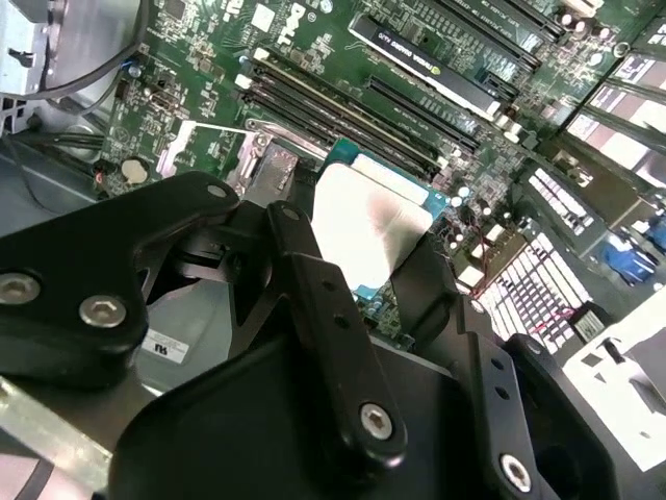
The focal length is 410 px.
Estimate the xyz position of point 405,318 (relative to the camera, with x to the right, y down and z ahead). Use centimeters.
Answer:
(2.5, 2.4, 14.0)

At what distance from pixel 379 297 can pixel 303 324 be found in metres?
0.294

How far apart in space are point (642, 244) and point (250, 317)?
0.197 m

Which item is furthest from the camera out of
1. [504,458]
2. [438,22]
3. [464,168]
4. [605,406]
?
[605,406]

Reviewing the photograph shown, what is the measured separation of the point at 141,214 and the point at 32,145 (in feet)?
1.098

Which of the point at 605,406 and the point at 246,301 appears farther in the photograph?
the point at 605,406

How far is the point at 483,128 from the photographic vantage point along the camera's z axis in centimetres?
28.8

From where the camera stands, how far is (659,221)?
0.644 ft

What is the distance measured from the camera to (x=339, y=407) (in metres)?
0.061

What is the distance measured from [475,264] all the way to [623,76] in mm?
155

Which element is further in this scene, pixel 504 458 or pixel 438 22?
pixel 438 22

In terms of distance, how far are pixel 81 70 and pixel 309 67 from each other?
17.3cm

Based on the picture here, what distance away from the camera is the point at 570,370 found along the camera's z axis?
0.197 m

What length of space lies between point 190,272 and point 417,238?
0.268 feet

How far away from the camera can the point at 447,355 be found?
10.3 cm

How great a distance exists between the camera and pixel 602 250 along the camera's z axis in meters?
0.206

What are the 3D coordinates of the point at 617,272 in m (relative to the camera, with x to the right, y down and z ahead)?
(0.142, 0.012, 0.202)

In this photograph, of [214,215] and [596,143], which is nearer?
[214,215]

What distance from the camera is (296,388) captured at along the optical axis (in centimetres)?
6.9

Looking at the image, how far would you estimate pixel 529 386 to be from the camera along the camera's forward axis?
0.103m

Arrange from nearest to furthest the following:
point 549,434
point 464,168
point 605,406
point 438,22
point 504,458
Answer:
point 504,458 < point 549,434 < point 438,22 < point 464,168 < point 605,406

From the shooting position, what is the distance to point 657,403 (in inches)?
15.68

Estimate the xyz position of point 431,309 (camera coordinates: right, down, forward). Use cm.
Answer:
(3.1, 1.9, 12.9)
